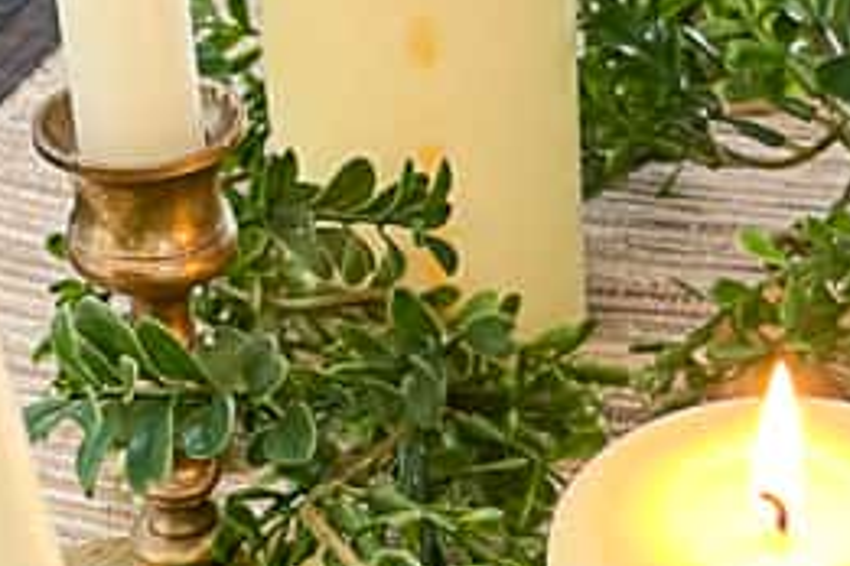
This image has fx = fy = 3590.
Am I right that the surface at (532,63) is closer to the camera than the surface at (708,551), or not? -> No.
From the camera, how far is the candle flame near (779,457) (centimeters)? Tell me briefly. -> Roughly 55.3 centimetres.
Please compute the straight-line distance between the candle flame near (779,457) and the surface at (708,551). Give it in centimeters. Tell me briefly. -> It's about 1.9 centimetres.
